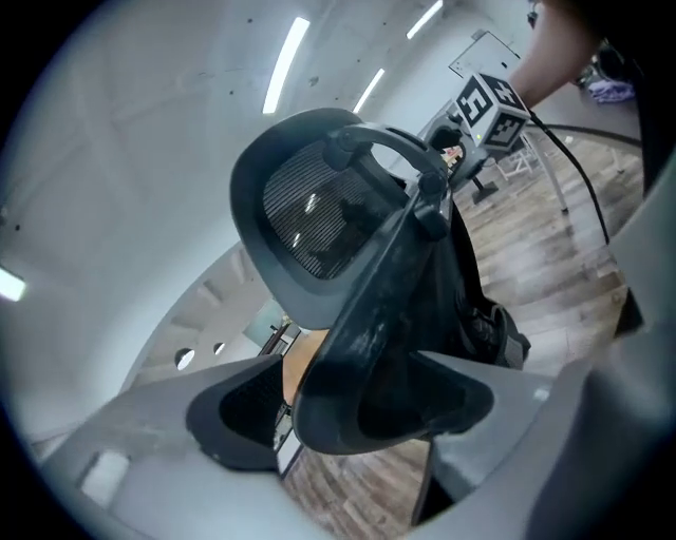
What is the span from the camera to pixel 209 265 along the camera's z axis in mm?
1692

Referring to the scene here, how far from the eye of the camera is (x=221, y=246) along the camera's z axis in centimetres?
183.8
